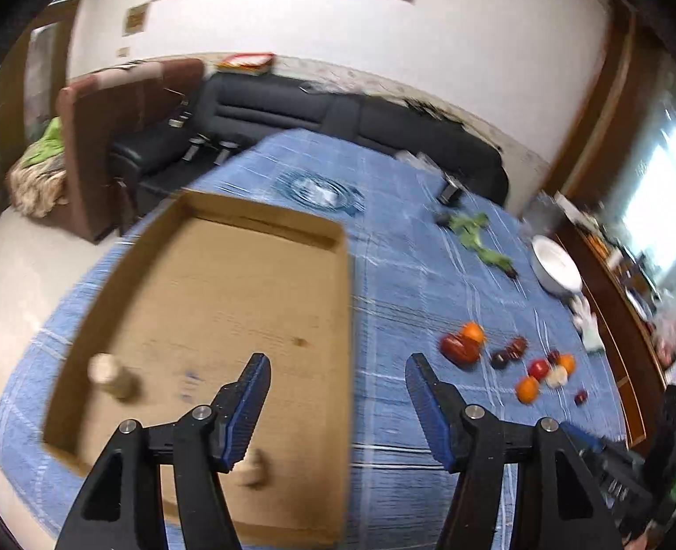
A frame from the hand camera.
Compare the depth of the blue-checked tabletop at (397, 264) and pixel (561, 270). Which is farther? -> pixel (561, 270)
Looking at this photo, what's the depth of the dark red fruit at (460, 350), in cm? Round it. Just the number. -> 25
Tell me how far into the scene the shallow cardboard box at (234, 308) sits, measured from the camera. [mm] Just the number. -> 229
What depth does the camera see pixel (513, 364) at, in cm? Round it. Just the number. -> 28
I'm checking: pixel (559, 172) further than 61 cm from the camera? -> Yes
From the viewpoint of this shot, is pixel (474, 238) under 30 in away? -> Yes
